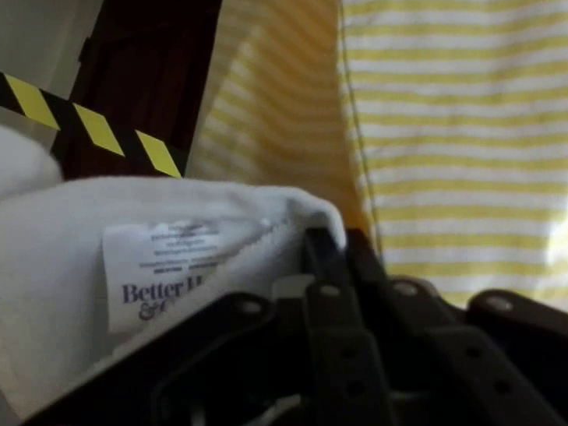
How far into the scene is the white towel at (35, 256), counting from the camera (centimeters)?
Approx. 15.0cm
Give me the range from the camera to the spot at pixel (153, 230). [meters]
Approx. 0.160m
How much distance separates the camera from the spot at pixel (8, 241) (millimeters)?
Approx. 147mm
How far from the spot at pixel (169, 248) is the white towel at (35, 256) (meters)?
Approx. 0.036m
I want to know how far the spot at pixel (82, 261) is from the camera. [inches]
Approx. 6.1in
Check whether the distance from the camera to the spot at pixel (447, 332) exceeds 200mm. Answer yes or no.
No
